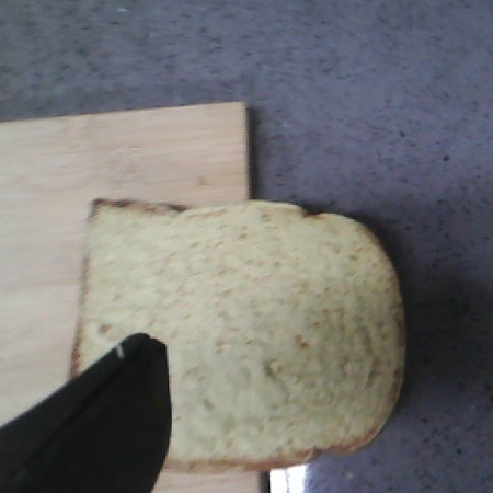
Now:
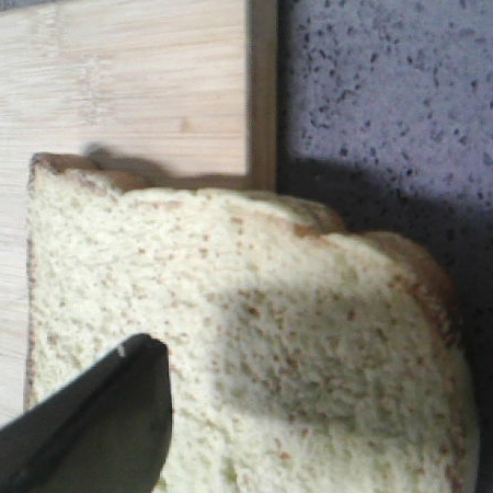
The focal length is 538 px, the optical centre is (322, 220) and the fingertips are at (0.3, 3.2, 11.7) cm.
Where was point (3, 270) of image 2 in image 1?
[3, 314]
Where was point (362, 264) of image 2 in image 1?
[340, 224]
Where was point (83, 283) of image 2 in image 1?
[140, 277]
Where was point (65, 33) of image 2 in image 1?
[98, 132]
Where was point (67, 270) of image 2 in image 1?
[124, 271]
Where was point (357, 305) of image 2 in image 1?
[340, 245]
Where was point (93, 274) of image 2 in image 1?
[150, 269]
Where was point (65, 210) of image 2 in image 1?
[126, 230]
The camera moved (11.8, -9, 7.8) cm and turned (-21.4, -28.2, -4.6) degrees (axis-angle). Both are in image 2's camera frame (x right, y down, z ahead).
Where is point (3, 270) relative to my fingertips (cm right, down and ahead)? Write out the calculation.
Match in image 1: (3, 314)
Lens distortion: small
With the camera's turn undone = (3, 314) rotated by (21.4, 28.2, 4.6) degrees = (301, 95)
Parallax in x = 301 - 3 = 298 px
Pixels from centre = 301 - 322 = -21 px
Depth = (focal length * move right - pixels from centre * move ahead) / parallax = (538 * 11.8 - (-21) * 7.8) / 298 = (6348.4 - (-163.8)) / 298 = 6512.2 / 298 = 21.9 cm
Right of the camera = (x - centre x) * depth / focal length = (3 - 322) * 21.9 / 538 = -13.0 cm
Down from the camera = (y - centre y) * depth / focal length = (270 - 220) * 21.9 / 538 = 2.0 cm
From the fingertips = (right, down, depth) - fingertips = (-13.0, 2.0, 21.9) - (0.3, 3.2, 11.7) = (-13.3, -1.2, 10.2) cm
Between the fingers? no
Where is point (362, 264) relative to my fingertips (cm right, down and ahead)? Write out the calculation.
Match in image 1: (340, 224)
Lens distortion: small
With the camera's turn undone = (340, 224) rotated by (21.4, 28.2, 4.6) degrees = (660, 7)
Parallax in x = 660 - 362 = 298 px
Pixels from centre = 660 - 322 = 338 px
Depth = (focal length * move right - pixels from centre * move ahead) / parallax = (538 * 11.8 - 338 * 7.8) / 298 = (6348.4 - 2636.4) / 298 = 3712 / 298 = 12.5 cm
Right of the camera = (x - centre x) * depth / focal length = (362 - 322) * 12.5 / 538 = 0.9 cm
Down from the camera = (y - centre y) * depth / focal length = (264 - 220) * 12.5 / 538 = 1.0 cm
From the fingertips = (right, down, depth) - fingertips = (0.9, 1.0, 12.5) - (0.3, 3.2, 11.7) = (0.6, -2.2, 0.8) cm
Between the fingers? maybe
